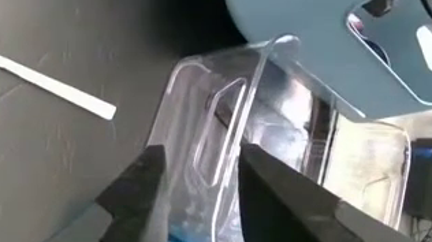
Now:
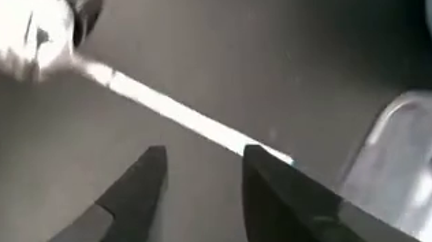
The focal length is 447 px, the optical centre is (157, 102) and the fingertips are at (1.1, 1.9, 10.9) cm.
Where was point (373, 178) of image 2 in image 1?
[174, 117]
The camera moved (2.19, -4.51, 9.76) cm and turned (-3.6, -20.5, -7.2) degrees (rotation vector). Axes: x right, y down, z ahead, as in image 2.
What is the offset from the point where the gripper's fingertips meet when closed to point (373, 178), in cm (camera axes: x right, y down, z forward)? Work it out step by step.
In image 1: (174, 117)
Lens distortion: small
Corrected for the turn = (174, 117) rotated by (3.6, 20.5, 7.2) degrees = (343, 102)
Disparity in y = 102 − 178 = -76 px
Pixels from centre = 102 − 102 = 0 px
Depth = (focal length × move down − pixels from centre × move ahead) / disparity = (447 × (-4.51) − 0 × 9.76) / (-76) = (-2015.97 − 0) / (-76) = -2015.97 / (-76) = 26.5 cm
Right of the camera ≈ 13.0 cm
Down from the camera ≈ 4.6 cm
From the fingertips = (right, down, depth) − fingertips = (13.0, 4.6, 26.5) − (1.1, 1.9, 10.9) = (11.9, 2.7, 15.6) cm
If I closed now, would that point be between the fingertips? no
